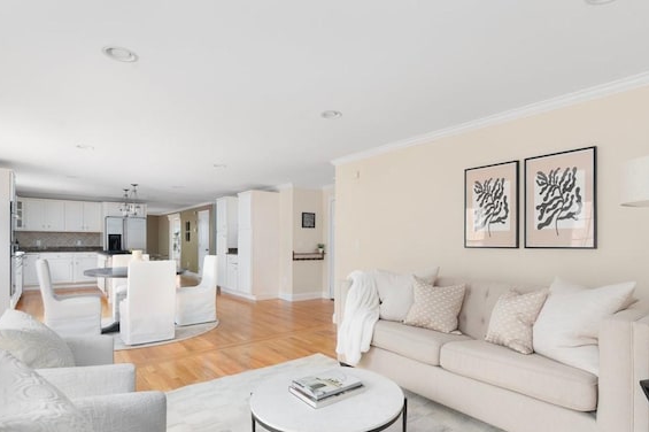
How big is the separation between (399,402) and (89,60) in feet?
8.89

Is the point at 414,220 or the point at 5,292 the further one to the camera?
the point at 5,292

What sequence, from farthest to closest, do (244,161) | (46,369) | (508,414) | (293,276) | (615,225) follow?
(293,276) → (244,161) → (615,225) → (508,414) → (46,369)

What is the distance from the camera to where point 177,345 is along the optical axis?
14.3ft

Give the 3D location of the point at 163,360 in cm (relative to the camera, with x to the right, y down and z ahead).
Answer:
(-161, 145, 381)

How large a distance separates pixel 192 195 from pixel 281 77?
7076 millimetres

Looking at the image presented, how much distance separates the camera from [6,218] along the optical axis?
5.46 metres

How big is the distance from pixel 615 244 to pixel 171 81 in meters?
3.37

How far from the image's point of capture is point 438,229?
3.91 meters

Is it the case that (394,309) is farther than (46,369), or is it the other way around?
(394,309)

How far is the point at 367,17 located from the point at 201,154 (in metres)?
3.54

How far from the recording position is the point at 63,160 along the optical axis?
538 centimetres

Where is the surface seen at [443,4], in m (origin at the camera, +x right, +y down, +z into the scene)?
(0.57, -1.01, 1.83)

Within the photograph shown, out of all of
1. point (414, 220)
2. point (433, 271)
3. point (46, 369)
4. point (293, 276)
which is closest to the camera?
point (46, 369)

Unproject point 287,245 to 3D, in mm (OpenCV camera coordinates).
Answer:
(-725, 588, 7561)

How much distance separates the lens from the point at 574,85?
2727 mm

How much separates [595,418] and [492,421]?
58 cm

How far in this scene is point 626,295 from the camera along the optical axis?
2.07 meters

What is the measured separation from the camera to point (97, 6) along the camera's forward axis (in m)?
1.86

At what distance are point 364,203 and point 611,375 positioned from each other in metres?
3.29

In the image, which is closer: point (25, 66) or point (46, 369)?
point (46, 369)

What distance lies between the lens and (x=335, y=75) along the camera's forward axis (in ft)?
8.61

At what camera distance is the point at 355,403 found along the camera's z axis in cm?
189
